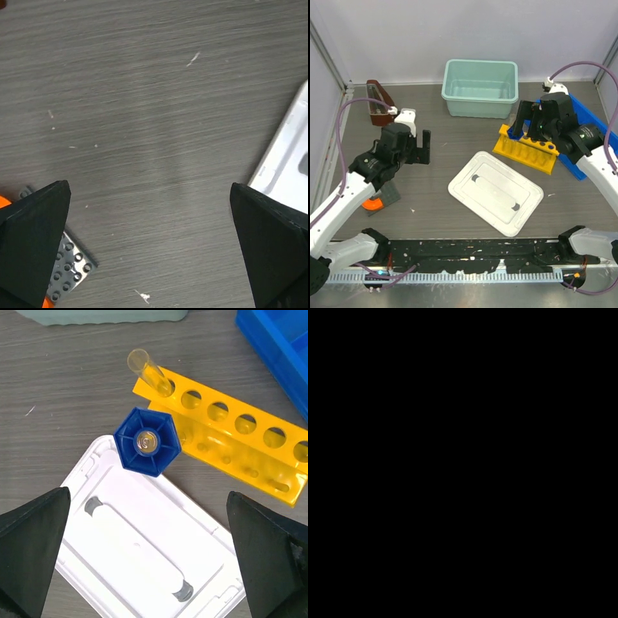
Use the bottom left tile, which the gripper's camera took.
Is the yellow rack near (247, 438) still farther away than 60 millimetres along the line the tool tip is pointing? Yes.
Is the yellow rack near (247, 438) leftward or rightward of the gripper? Right.
